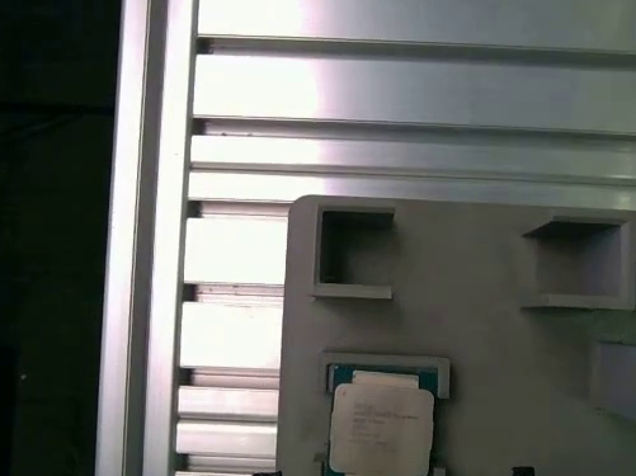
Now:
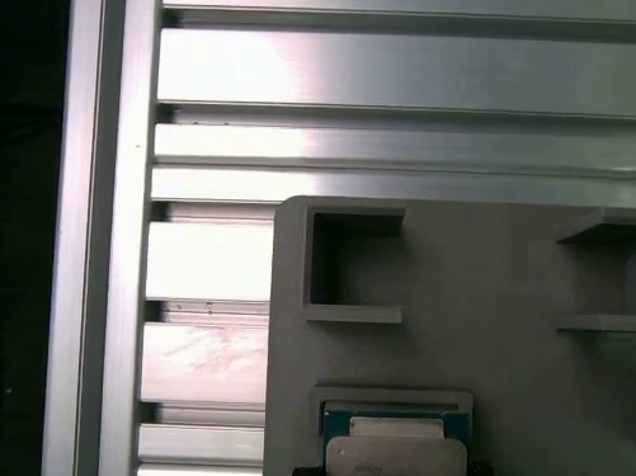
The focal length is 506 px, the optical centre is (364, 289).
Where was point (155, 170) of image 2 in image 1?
[191, 174]
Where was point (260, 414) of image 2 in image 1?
[277, 377]
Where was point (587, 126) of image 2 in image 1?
[552, 139]
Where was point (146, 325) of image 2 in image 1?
[184, 305]
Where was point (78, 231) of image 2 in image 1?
[126, 225]
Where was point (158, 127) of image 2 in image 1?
[193, 138]
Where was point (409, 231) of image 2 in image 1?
[399, 226]
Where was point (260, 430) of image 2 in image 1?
[276, 391]
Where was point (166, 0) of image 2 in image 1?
[201, 30]
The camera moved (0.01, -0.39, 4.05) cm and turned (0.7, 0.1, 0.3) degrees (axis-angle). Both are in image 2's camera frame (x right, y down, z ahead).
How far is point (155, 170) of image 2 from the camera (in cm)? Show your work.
In image 1: (191, 174)
Lens distortion: small
Without the rotation = (191, 174) rotated by (-0.7, -0.1, -0.3) degrees = (190, 181)
Shift in x = 190 - 155 = 35 px
Pixels from centre = 190 - 364 = -174 px
Depth = (focal length * move right - pixels from centre * move ahead) / shift = (506 * 0.01 - (-174) * 4.05) / 35 = (5.06 - (-704.7)) / 35 = 709.76 / 35 = 20.3 cm
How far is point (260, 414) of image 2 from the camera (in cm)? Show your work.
In image 1: (277, 377)
Lens distortion: small
Without the rotation = (277, 377) rotated by (-0.7, -0.1, -0.3) degrees = (276, 384)
Shift in y = 384 - 414 = -30 px
Pixels from centre = 384 - 289 = 95 px
Depth = (focal length * move down - pixels from centre * move ahead) / shift = (506 * (-0.39) - 95 * 4.05) / (-30) = (-197.34 - 384.75) / (-30) = -582.09 / (-30) = 19.4 cm
